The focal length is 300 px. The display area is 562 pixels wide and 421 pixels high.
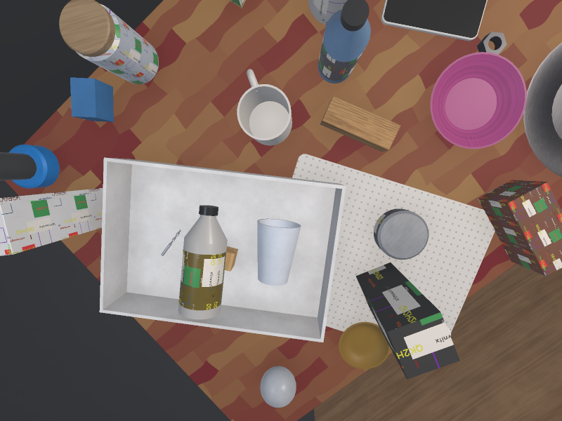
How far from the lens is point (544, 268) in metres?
0.457

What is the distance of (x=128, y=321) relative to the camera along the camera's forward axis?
132.2cm

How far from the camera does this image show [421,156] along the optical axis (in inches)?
20.30

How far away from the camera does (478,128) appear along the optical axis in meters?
0.501

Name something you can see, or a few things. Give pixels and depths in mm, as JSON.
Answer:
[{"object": "can", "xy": [401, 234], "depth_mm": 499}, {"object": "nut", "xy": [497, 41], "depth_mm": 477}, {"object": "jar", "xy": [107, 41], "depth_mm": 386}, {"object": "block", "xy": [360, 124], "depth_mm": 473}]

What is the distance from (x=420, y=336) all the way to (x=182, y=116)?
49.7cm

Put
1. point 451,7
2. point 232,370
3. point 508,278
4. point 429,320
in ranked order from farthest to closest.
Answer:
point 508,278 → point 232,370 → point 451,7 → point 429,320

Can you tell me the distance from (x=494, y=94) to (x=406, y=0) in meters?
0.211

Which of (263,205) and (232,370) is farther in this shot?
(232,370)

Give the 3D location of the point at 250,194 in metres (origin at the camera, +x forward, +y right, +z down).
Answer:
(0.535, -0.055, -0.028)

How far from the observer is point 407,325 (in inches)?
14.06

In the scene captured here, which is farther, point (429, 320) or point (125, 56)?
point (125, 56)

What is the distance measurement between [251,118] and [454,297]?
19.30 inches

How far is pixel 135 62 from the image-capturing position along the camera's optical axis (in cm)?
45.0

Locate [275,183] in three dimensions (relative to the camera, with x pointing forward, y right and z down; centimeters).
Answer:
(53.0, -0.9, -4.8)

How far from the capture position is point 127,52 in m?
0.424

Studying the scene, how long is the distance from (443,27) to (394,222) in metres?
0.323

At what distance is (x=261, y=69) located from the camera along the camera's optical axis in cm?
50.9
